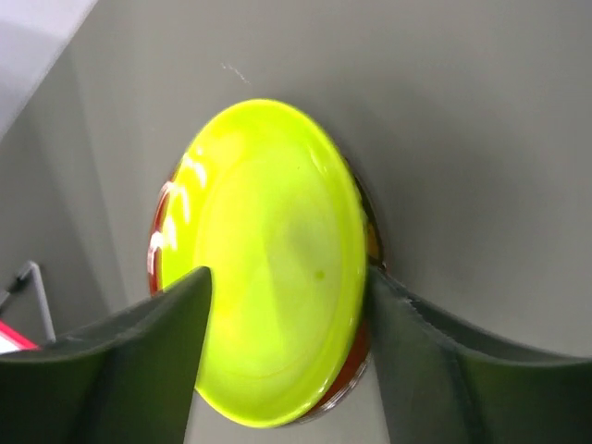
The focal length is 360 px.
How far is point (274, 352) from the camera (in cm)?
17.0
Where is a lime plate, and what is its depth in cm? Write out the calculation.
Location: (267, 258)
Endpoints: (205, 125), (323, 395)
Span in pixels = sqrt((323 - 205)^2 + (395 - 125)^2) = 295 px
Real span ≈ 13.8 cm
Depth = focal length * real span / span in pixels = 360 * 13.8 / 295 = 16.8 cm
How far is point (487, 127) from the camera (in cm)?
14.4
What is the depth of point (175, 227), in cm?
20.9
